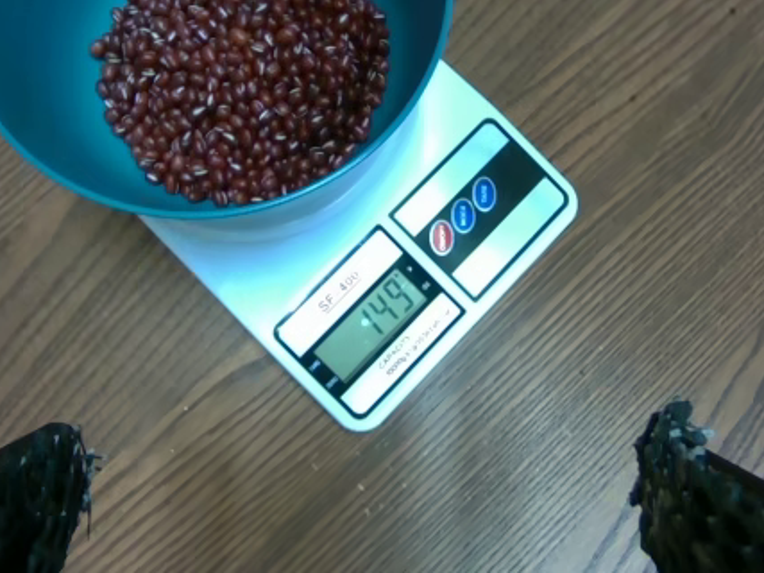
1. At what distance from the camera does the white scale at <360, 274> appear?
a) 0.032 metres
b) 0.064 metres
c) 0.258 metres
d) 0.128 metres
c
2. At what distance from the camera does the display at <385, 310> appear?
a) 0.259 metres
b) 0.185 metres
a
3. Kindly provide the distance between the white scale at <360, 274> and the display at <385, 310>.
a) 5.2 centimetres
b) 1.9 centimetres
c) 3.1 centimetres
b
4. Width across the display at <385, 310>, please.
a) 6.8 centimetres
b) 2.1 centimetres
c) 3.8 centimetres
b
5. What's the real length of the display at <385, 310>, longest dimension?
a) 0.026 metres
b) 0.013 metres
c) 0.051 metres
c
